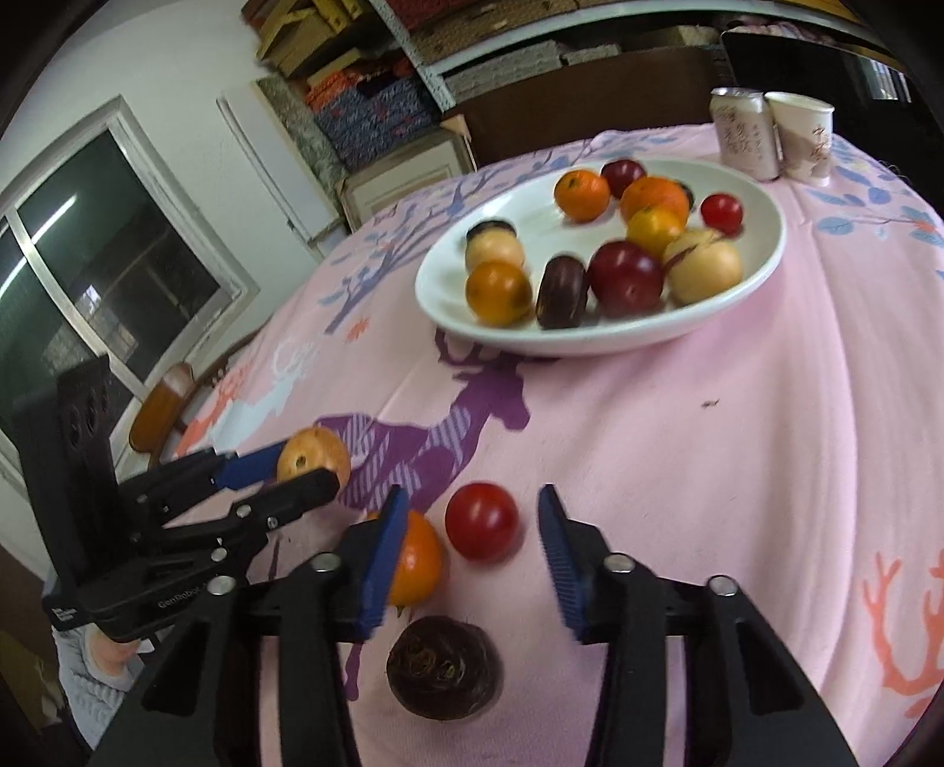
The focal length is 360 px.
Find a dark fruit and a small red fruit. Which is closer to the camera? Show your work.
Dark fruit: at (443, 666), depth ≈ 9.4 cm
Small red fruit: at (482, 520), depth ≈ 12.1 cm
Depths: 9.4 < 12.1
Closer to the camera: dark fruit
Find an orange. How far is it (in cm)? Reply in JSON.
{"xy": [416, 559], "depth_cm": 12.4}
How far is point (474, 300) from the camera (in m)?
0.196
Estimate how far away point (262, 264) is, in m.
1.161
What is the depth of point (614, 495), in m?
0.129
